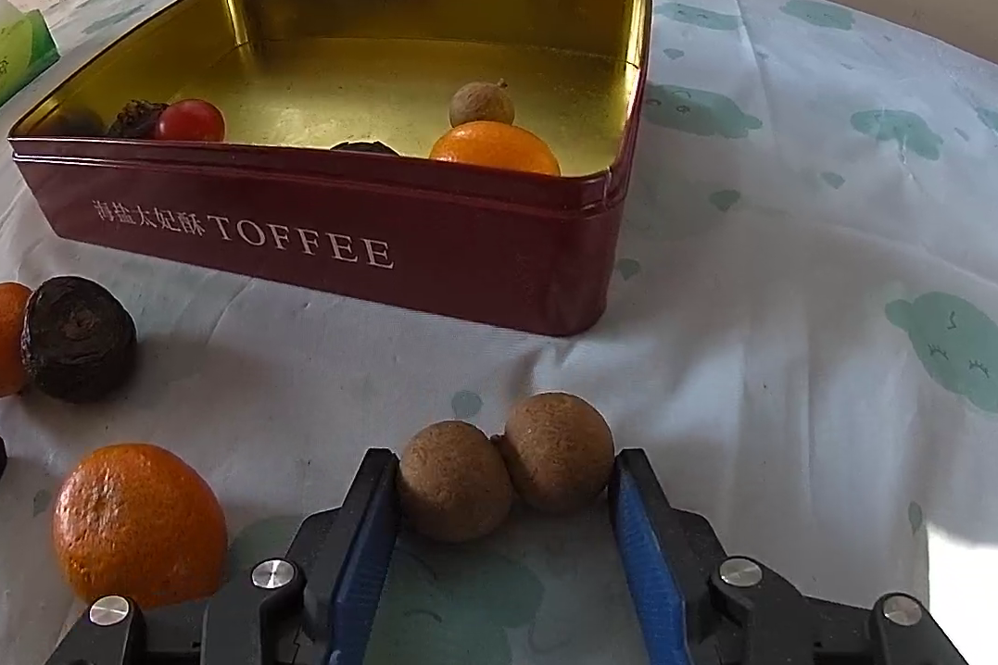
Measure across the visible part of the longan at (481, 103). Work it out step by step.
Physical size ≈ 2.3 cm
Edges: (450, 105), (512, 102)
Size in the image = sqrt((512 - 450)^2 + (105 - 102)^2) = 62 px
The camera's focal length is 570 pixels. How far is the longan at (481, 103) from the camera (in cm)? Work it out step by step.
Depth = focal length * physical size / size in the image = 570 * 2.3 / 62 = 21.1 cm
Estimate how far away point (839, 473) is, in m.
0.123
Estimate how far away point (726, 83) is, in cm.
25.0
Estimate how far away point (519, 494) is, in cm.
11.5
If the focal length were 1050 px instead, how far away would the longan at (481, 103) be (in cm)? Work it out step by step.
Depth = focal length * physical size / size in the image = 1050 * 2.3 / 62 = 39.0 cm
